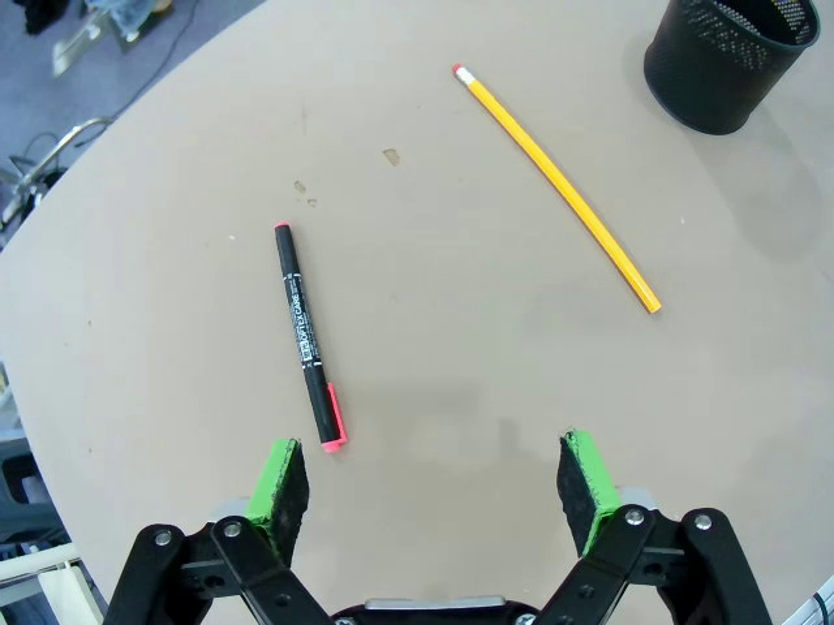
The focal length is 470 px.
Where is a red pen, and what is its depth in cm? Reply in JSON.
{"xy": [306, 341], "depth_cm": 25.3}
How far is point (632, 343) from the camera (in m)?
0.235
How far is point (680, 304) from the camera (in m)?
0.233
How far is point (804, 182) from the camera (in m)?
0.225
